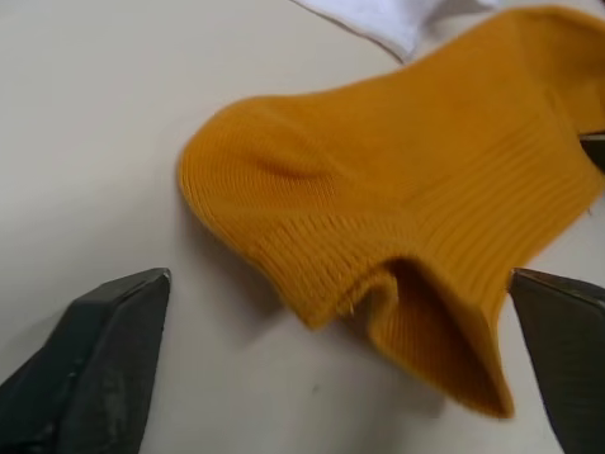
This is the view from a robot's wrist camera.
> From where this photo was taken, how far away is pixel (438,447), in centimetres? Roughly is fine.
11
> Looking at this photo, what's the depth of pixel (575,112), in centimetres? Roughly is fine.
20
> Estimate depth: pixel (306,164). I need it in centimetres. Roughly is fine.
12
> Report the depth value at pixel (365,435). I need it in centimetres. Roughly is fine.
11
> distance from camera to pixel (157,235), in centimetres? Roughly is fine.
10
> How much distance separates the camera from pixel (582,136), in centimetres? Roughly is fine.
20
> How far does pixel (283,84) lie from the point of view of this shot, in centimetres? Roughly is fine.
15
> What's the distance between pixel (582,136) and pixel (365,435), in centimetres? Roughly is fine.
16
